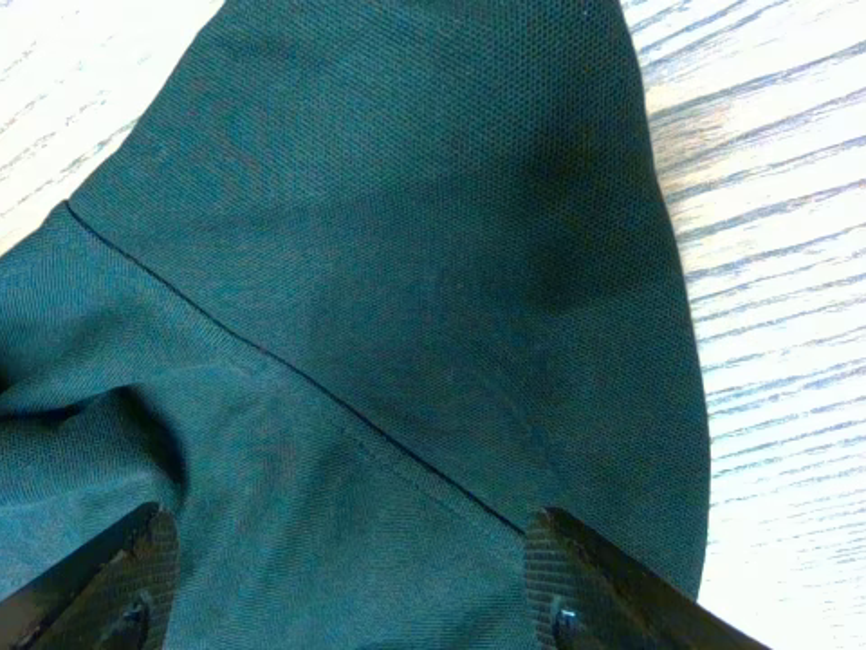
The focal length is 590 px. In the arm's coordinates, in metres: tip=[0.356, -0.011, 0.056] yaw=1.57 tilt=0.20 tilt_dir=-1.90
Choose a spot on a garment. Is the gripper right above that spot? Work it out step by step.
Garment: pixel (331, 336)
Spot straight below the gripper: (395, 375)
Gap right in the image ≈ -0.017 m
Gap up in the image ≈ 0.010 m
Image right, in the arm's axes = (cos(yaw), sin(yaw)) = (cos(1.57), sin(1.57)) = (0.001, 1.000)
Image up, in the arm's axes = (-sin(yaw), cos(yaw)) = (-1.000, 0.001)
Move = gap right × image right + gap up × image up = -0.017 × (0.001, 1.000) + 0.010 × (-1.000, 0.001) = (-0.010, -0.017) m
Goal = tip + move = (0.356, -0.011) + (-0.010, -0.017) = (0.346, -0.028) m
Distance to move = √((-0.010)² + (-0.017)²) = 0.01972 m
Lined up (within 0.02 m)? 0.01972 < 0.02, so yes
